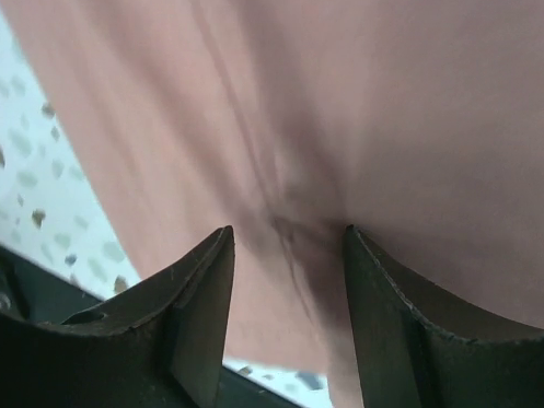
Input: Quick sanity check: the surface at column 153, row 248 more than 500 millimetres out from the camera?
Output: no
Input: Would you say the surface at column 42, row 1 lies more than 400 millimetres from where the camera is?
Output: no
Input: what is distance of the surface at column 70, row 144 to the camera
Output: 225 millimetres
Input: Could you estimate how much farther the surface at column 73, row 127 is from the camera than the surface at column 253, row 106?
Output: 62 millimetres
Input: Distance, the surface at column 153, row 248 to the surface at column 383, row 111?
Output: 148 millimetres
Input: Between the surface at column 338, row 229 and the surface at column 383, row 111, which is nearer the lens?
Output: the surface at column 383, row 111
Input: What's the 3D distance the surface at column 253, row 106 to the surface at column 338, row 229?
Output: 54 millimetres
